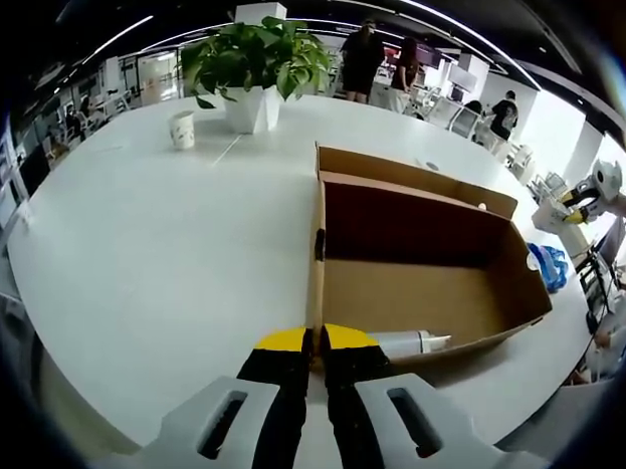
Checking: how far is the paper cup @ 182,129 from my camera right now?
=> Roughly 37.0 cm
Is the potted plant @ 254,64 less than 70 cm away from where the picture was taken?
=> Yes
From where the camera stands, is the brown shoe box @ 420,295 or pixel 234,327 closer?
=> Pixel 234,327
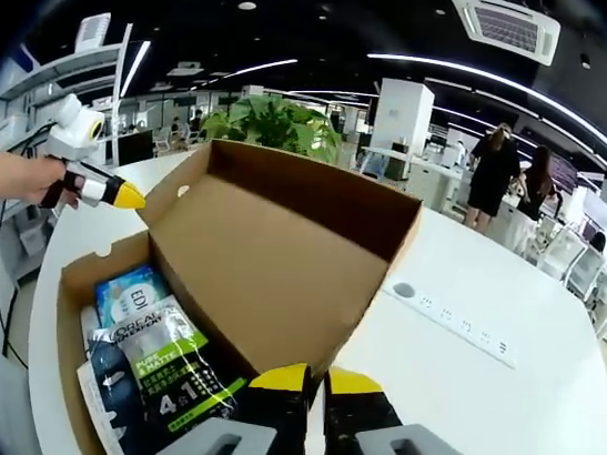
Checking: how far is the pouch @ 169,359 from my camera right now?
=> Roughly 14.7 cm
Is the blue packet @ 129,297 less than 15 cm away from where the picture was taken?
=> No
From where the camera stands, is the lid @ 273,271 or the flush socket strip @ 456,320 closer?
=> The lid
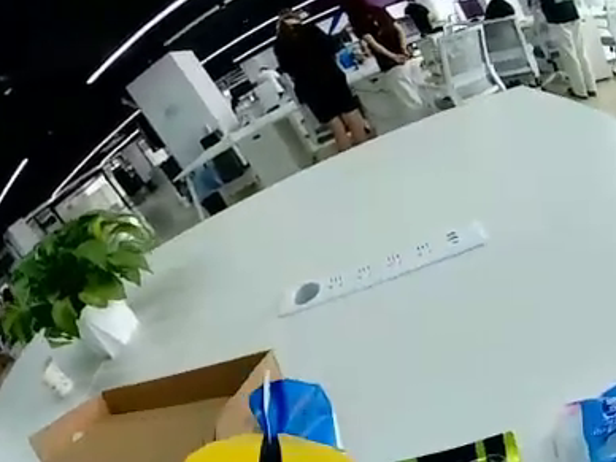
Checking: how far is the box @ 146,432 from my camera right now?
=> Roughly 28.8 cm
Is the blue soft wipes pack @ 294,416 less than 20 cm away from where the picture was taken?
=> Yes
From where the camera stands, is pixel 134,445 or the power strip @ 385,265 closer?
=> Pixel 134,445
